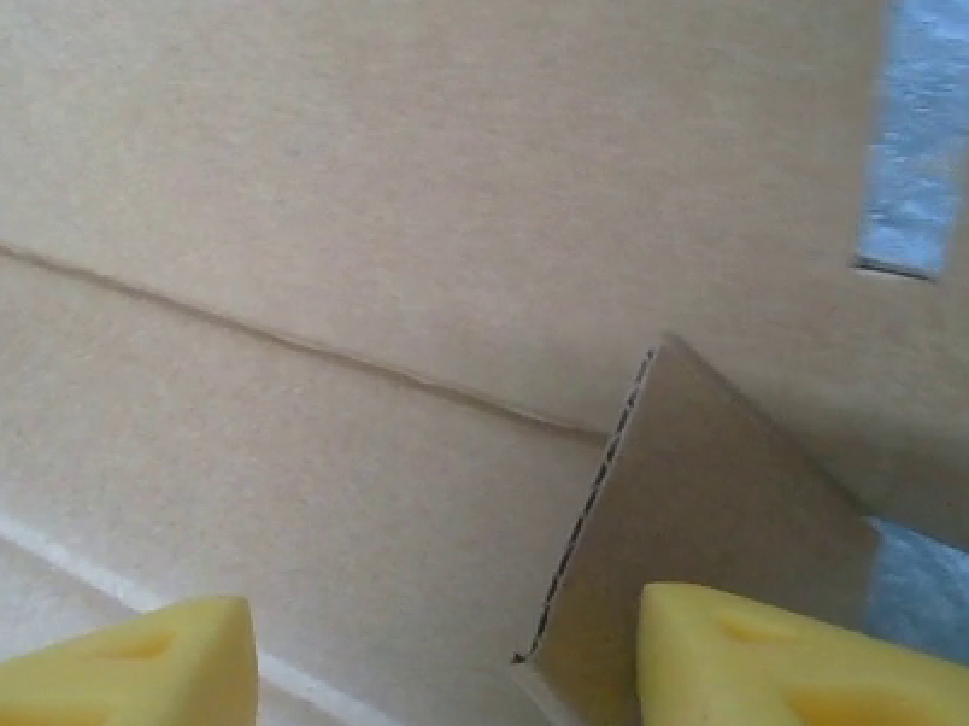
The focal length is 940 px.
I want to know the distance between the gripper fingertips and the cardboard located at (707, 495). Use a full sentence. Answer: Right now, the cardboard located at (707, 495) is 37mm from the gripper tips.
